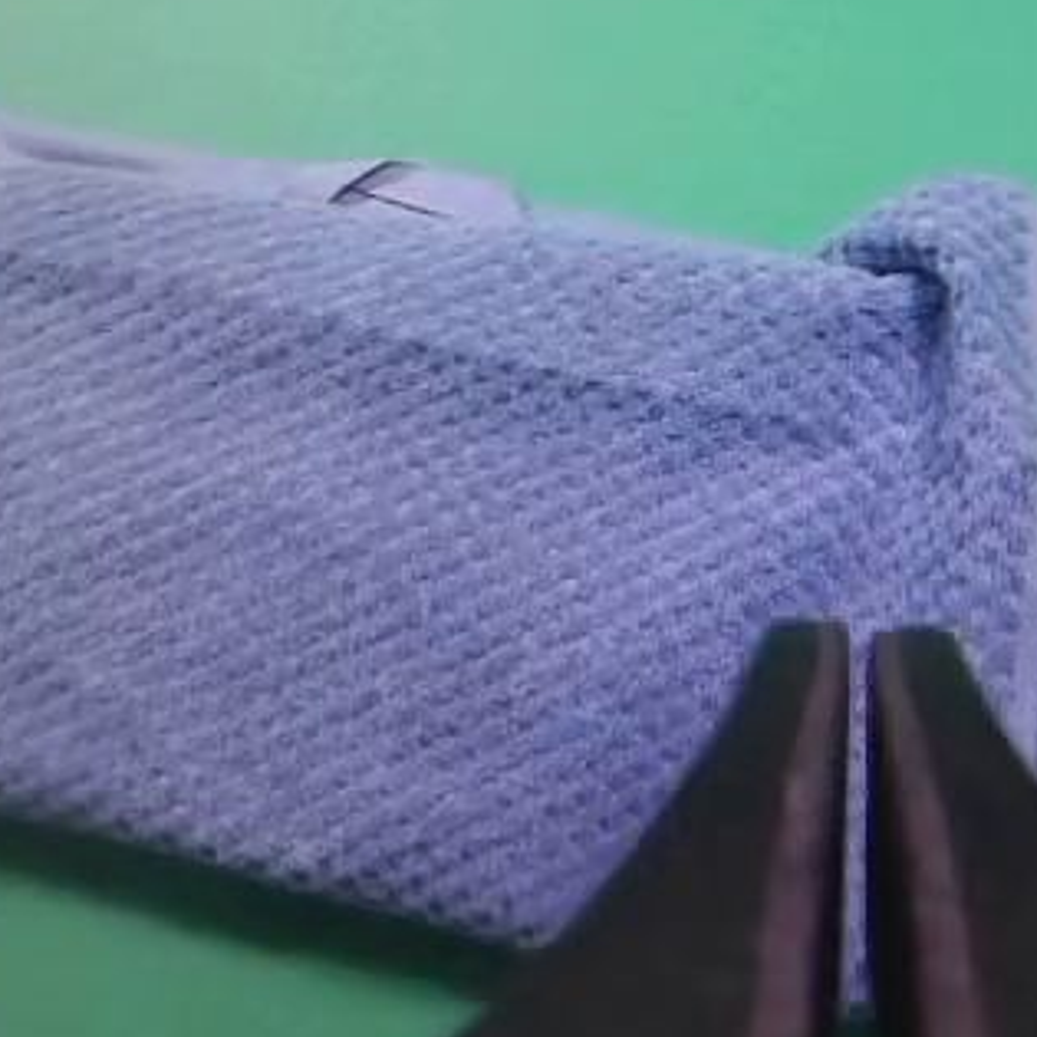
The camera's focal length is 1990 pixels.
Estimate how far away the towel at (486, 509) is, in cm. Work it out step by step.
Real span ≈ 19.3 cm
Edge pixels: (457, 928), (510, 189)
Span in pixels = √((510 − 457)² + (928 − 189)²) = 741 px
Depth = focal length × real span / span in pixels = 1990 × 19.3 / 741 = 51.8 cm
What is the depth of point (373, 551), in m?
0.485
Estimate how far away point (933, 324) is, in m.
0.486
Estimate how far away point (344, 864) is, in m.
0.460
